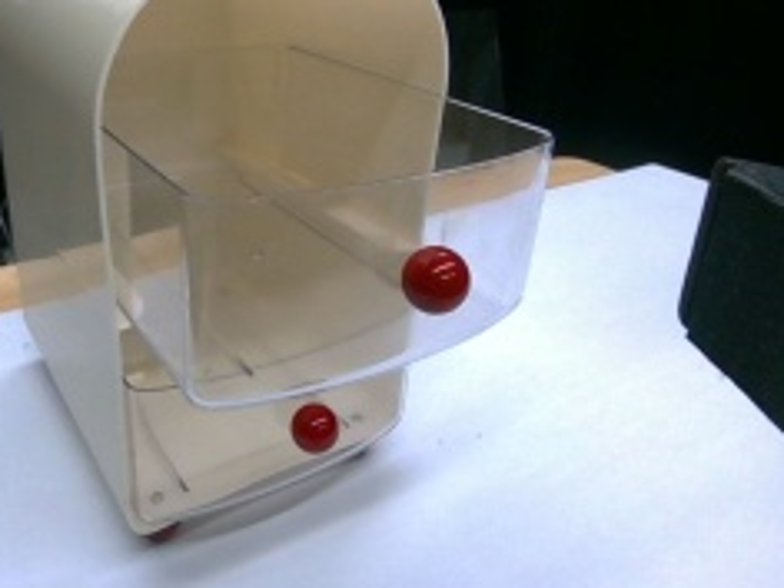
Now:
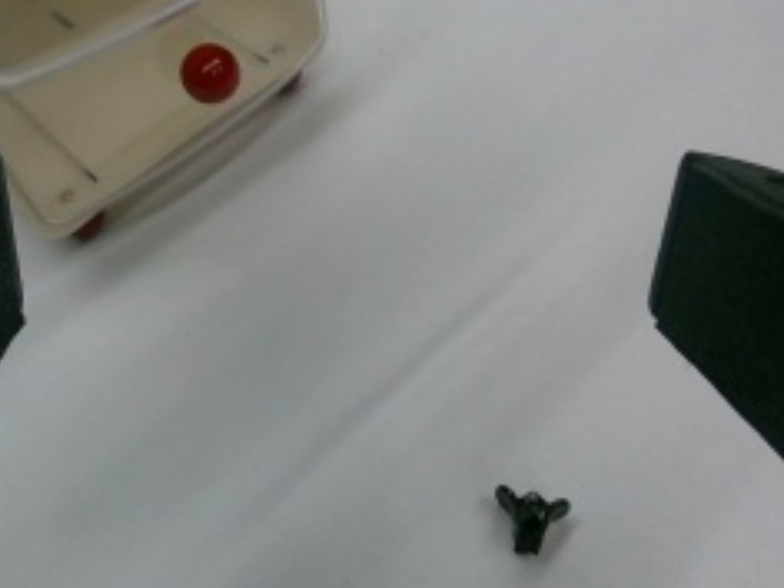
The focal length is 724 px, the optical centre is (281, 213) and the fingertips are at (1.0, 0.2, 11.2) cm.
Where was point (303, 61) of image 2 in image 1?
[380, 434]
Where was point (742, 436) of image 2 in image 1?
out of view
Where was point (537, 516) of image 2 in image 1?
out of view
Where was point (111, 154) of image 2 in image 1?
[203, 469]
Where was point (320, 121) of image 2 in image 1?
[381, 489]
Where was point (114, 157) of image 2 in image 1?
[204, 473]
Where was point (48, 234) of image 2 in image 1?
[135, 527]
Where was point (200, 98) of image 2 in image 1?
[301, 444]
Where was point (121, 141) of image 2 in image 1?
[215, 460]
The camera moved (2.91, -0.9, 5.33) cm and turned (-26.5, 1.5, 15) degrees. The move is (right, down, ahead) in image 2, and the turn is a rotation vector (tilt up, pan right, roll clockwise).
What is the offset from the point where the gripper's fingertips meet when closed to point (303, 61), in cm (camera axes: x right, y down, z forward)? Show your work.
Same point in image 1: (380, 434)
Lens distortion: small
Without the rotation = (380, 434) rotated by (26.5, -1.5, -15) degrees = (367, 65)
Disparity in x = 367 - 303 = 64 px
Pixels from centre = 367 - 281 = 86 px
Depth = (focal length * move right - pixels from centre * move ahead) / disparity = (724 * 2.91 - 86 * 5.33) / 64 = (2106.84 - 458.38) / 64 = 1648.46 / 64 = 25.8 cm
Right of the camera = (x - centre x) * depth / focal length = (303 - 281) * 25.8 / 724 = 0.8 cm
Down from the camera = (y - centre y) * depth / focal length = (61 - 213) * 25.8 / 724 = -5.4 cm
From the fingertips = (right, down, depth) - fingertips = (0.8, -5.4, 25.8) - (1.0, 0.2, 11.2) = (-0.2, -5.6, 14.6) cm
Between the fingers? no
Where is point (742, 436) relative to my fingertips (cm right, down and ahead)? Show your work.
Same point in image 1: out of view, so can't triangulate
Estimated depth ≈ 17.5 cm
Right of the camera ≈ 11.3 cm
Down from the camera ≈ 5.5 cm
From the fingertips = (right, down, depth) - fingertips = (11.3, 5.5, 17.5) - (1.0, 0.2, 11.2) = (10.3, 5.3, 6.3) cm
Between the fingers? no
